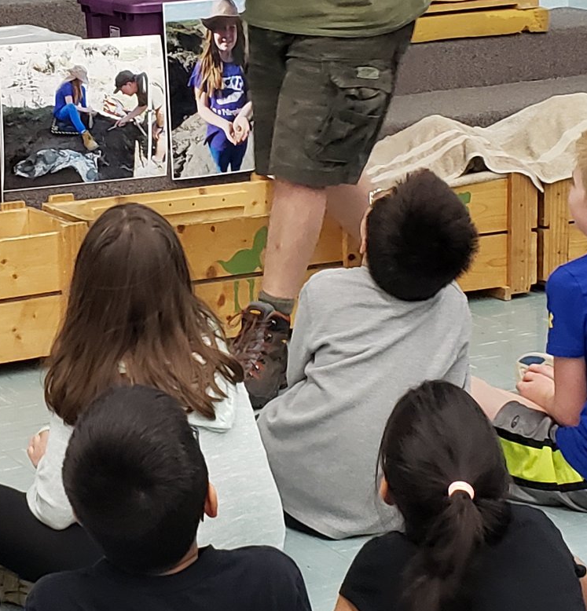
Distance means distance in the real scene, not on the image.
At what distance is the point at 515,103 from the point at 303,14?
5.17 ft

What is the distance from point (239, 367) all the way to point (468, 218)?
1.75ft

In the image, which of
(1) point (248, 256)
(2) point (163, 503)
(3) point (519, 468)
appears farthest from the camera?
(1) point (248, 256)

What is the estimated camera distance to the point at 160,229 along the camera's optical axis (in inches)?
108

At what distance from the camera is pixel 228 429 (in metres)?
2.71

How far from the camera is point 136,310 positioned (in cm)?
273

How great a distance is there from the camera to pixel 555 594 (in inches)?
81.3

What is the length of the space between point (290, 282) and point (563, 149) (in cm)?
121

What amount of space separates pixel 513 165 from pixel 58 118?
1.23 metres

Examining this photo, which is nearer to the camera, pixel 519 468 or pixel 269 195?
pixel 519 468

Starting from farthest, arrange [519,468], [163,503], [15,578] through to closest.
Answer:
[519,468], [15,578], [163,503]

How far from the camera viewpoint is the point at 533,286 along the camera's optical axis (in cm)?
498

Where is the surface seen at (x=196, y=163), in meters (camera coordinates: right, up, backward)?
(-0.25, 0.37, -4.73)

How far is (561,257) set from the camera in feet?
16.2

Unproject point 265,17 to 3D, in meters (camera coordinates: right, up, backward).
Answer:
(-0.06, 0.65, -4.09)

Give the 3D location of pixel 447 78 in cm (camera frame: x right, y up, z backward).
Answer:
(48, 71, -575)

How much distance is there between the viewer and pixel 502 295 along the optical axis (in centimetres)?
493

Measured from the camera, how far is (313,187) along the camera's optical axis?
4071mm

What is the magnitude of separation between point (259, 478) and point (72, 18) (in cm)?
303

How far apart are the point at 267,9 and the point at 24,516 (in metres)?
1.61

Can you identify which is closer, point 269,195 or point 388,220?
point 388,220

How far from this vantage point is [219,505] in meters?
2.72

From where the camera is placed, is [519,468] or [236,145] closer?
[519,468]
